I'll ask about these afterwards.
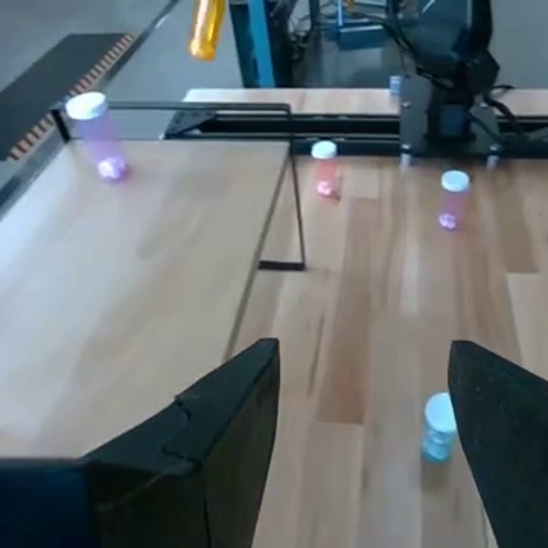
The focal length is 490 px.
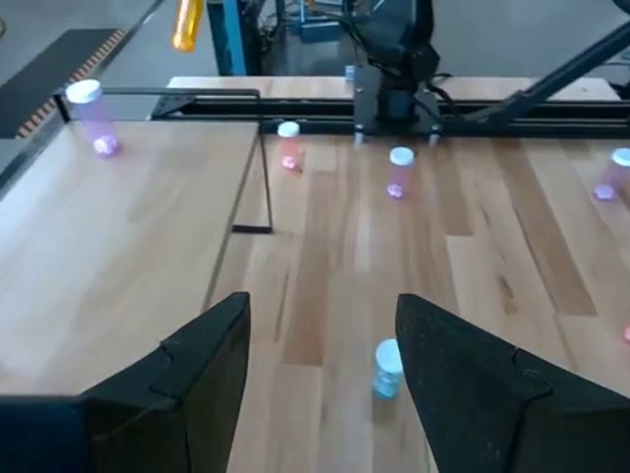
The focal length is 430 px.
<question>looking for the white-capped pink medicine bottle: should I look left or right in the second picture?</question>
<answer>left</answer>
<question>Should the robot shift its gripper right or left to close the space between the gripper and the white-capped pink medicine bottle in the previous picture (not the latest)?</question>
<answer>left</answer>
